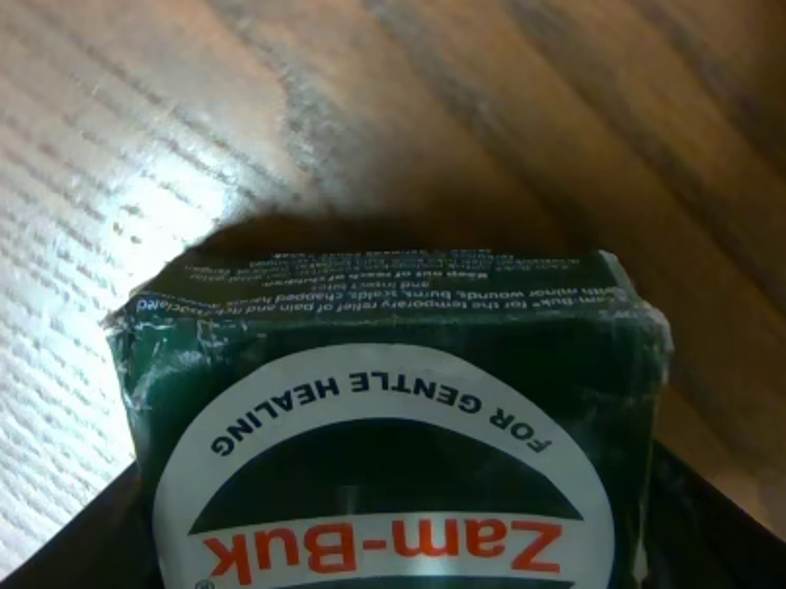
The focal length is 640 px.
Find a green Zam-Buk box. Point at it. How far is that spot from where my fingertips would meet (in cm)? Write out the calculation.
Where the fingertips would meet: at (373, 492), depth ≈ 9.5 cm
Green Zam-Buk box: at (391, 400), depth ≈ 6.4 cm
Ahead = object depth - fingertip depth = 6.4 - 9.5 = -3.1 cm
Right of the fingertips ≈ 0.2 cm
Down from the fingertips ≈ -2.1 cm
Distance = √(ahead² + right² + down²) = √((-3.1)² + 0.2² + (-2.1)²) = 3.7 cm
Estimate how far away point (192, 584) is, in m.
0.070
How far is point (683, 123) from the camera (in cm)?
8.3
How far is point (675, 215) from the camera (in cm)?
8.6
